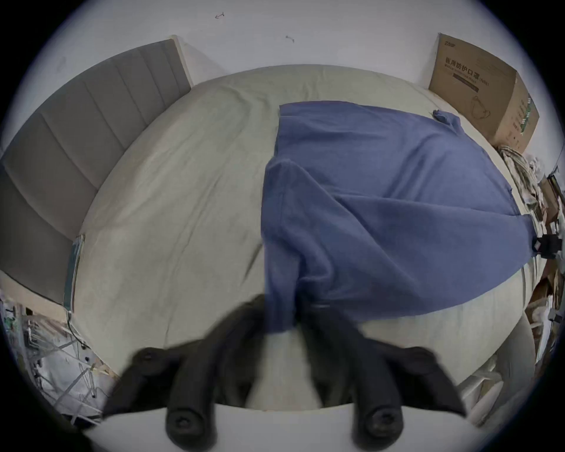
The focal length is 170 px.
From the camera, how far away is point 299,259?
0.127 meters

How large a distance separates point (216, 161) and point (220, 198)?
0.070m

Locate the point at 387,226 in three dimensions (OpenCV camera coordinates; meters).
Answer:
(0.096, 0.000, 0.134)

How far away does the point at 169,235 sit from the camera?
0.526 feet

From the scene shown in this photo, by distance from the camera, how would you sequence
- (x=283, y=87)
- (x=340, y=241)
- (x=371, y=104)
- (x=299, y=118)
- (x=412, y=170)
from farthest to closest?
(x=283, y=87), (x=371, y=104), (x=299, y=118), (x=412, y=170), (x=340, y=241)

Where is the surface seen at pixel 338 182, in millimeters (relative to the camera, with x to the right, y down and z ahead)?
(58, -46, 163)

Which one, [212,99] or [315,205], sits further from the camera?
[212,99]

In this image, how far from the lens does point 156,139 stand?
0.302 m

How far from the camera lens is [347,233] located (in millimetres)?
127

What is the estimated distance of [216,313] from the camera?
11.9cm

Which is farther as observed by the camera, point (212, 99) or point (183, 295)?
point (212, 99)

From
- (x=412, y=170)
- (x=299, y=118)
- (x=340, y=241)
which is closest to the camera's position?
(x=340, y=241)

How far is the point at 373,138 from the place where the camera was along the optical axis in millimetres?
196

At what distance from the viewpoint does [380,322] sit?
110mm

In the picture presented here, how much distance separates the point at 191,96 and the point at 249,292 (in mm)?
751

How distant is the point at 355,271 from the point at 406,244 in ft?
0.200

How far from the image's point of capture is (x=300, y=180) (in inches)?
6.08

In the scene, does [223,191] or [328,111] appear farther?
[328,111]

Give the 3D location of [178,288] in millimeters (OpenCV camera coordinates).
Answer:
(-98, 58, 131)

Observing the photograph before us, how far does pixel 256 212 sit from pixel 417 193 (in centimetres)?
18.3

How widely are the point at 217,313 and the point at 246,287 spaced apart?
34mm

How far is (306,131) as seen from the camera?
0.208 meters

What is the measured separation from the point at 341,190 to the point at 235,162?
137mm
